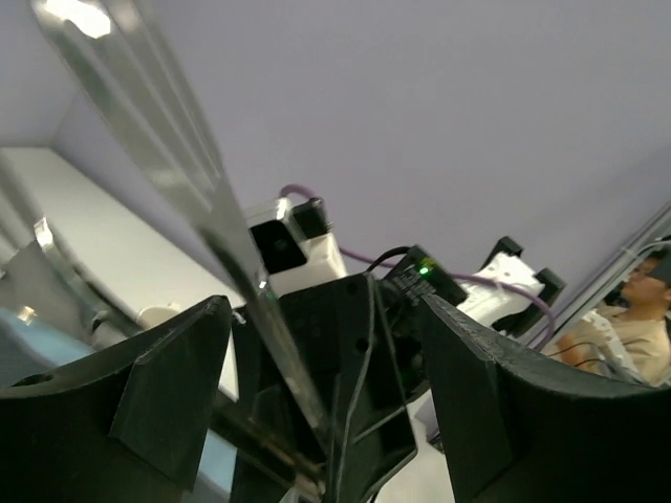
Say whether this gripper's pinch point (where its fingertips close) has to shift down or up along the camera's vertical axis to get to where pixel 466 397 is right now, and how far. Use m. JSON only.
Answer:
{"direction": "down", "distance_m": 0.017}

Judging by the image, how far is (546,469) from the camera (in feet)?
0.208

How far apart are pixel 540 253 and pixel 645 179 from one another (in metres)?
0.212

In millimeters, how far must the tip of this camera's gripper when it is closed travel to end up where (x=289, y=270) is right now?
117

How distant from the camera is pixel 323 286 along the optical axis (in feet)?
0.793

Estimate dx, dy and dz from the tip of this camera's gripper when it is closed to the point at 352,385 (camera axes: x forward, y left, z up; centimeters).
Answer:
(4.6, -1.3, -4.5)

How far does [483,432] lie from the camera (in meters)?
0.085

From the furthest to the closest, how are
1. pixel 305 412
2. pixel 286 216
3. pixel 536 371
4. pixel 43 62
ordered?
pixel 43 62, pixel 286 216, pixel 305 412, pixel 536 371

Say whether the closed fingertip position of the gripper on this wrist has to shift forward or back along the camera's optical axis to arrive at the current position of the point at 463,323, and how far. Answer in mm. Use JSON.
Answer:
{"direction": "back", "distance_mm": 39}

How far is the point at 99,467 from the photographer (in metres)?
0.070

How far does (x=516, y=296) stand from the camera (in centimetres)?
47.3

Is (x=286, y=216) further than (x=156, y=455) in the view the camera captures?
Yes

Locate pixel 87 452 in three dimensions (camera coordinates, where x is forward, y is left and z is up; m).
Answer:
(0.066, 0.041, -0.032)

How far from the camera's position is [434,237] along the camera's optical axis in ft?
2.581

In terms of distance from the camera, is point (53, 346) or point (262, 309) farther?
point (53, 346)

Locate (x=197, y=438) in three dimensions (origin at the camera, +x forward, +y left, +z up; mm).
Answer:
(115, 40, -51)

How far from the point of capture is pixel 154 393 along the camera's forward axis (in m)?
0.090

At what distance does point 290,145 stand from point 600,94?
54.5 centimetres

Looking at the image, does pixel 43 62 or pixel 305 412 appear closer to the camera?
pixel 305 412

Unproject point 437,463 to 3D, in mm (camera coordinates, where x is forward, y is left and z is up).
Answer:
(809, -197, -410)

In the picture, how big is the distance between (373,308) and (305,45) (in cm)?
65.3

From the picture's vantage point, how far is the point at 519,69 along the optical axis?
2.270 ft

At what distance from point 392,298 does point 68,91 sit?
81.9 centimetres

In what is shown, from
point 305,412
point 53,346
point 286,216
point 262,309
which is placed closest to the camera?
point 262,309

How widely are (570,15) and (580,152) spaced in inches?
8.73

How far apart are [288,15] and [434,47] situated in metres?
0.263

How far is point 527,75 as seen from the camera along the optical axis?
27.28 inches
